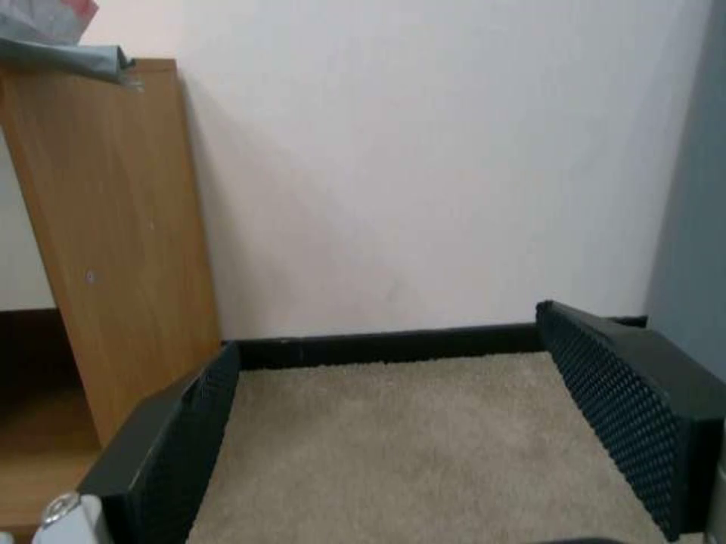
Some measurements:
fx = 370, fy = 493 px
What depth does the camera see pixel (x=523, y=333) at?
29 inches
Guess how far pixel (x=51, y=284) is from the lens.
13 inches
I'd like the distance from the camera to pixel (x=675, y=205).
23 inches
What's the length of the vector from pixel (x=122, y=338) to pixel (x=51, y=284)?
4 inches
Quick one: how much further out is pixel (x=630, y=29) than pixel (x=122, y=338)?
5 inches
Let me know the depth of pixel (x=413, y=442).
23 inches
